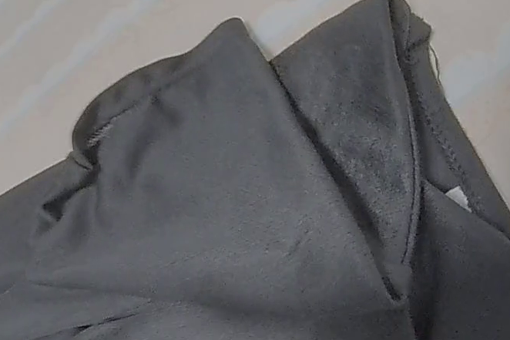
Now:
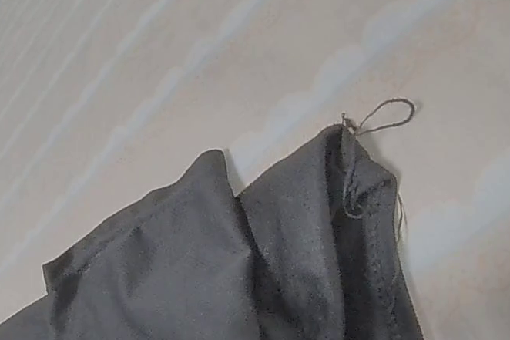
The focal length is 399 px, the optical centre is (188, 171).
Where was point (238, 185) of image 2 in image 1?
[269, 51]
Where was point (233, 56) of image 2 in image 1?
out of view
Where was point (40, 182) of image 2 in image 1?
[2, 78]
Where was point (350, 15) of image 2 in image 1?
out of view
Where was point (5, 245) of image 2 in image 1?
out of view
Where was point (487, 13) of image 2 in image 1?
out of view
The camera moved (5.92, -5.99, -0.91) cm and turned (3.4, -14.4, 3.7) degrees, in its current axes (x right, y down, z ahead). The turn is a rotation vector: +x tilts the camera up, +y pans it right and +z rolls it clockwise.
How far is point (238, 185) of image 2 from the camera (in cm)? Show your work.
Same point in image 1: (269, 51)
Lens distortion: small
Without the rotation = (269, 51) rotated by (-3.4, 14.4, -3.7) degrees = (371, 59)
Parallax in x = 371 - 238 = 133 px
Pixels from centre = 371 - 188 = 183 px
Depth = (focal length · move right - pixels from centre · move ahead) / parallax = (399 · 5.92 - 183 · (-0.91)) / 133 = (2362.08 - (-166.53)) / 133 = 2528.61 / 133 = 19.0 cm
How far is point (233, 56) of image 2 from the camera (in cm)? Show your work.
Same point in image 1: out of view, so can't triangulate
Depth by eye ≈ 20.8 cm
